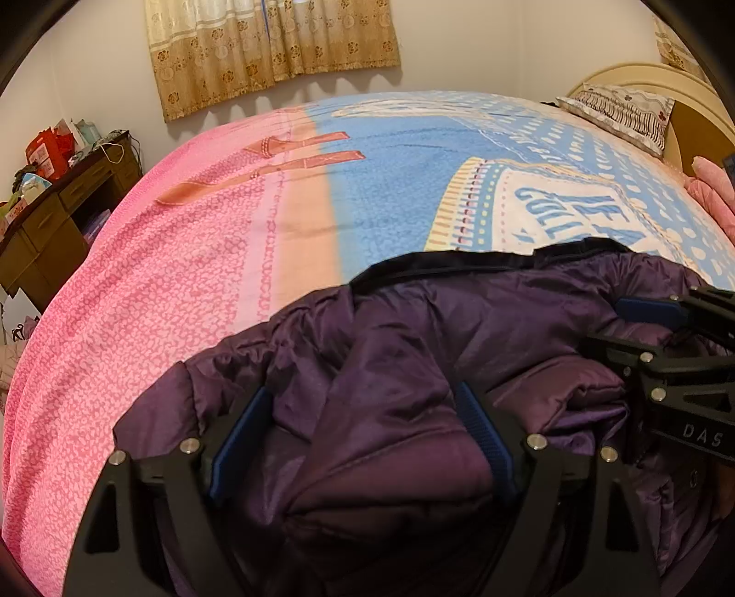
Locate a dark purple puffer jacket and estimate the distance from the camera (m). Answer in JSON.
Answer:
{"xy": [391, 348], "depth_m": 0.107}

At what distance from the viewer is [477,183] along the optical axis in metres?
0.24

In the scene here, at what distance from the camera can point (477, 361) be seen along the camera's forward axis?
11.5 cm

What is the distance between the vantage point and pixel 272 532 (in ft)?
0.24

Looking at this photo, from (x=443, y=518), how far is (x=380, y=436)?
0.03m

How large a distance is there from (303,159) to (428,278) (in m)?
0.27

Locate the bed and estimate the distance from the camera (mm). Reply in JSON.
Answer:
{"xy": [321, 206], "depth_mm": 225}

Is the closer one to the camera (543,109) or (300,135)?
(300,135)

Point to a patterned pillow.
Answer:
(619, 109)

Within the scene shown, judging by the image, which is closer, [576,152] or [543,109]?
[576,152]

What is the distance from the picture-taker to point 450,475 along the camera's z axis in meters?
0.07

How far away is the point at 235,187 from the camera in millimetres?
273

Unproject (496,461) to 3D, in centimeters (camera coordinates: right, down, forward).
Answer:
(4.0, 4.2, 6.8)

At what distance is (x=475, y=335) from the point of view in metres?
0.12

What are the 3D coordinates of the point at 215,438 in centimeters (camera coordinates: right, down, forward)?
(-4.3, 3.7, 7.3)

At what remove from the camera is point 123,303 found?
0.17 meters

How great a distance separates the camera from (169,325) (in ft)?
0.50

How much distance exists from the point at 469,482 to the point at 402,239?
0.522 feet

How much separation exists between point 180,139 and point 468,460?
2141mm

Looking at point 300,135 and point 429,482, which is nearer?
point 429,482
